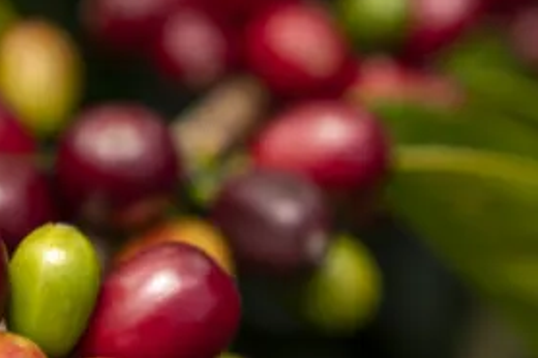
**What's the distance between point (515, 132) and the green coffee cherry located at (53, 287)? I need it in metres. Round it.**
Around 0.09 m, point to point.

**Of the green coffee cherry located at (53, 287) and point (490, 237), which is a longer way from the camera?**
Point (490, 237) lies farther out.

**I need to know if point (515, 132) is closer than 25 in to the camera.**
yes

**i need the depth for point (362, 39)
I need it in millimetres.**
Approximately 347 mm.

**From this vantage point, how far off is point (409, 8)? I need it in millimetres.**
Depth: 346 mm.

